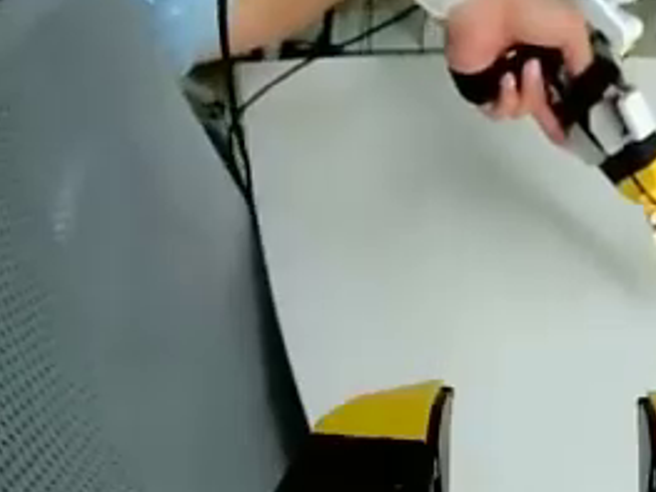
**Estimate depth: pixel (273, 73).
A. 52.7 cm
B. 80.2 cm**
A

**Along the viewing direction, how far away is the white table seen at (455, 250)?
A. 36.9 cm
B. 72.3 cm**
A

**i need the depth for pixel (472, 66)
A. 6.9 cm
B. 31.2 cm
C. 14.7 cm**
B

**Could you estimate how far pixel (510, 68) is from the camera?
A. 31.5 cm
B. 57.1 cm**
A

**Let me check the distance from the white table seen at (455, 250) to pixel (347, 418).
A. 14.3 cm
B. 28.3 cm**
B

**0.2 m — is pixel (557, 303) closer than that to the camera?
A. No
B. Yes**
A

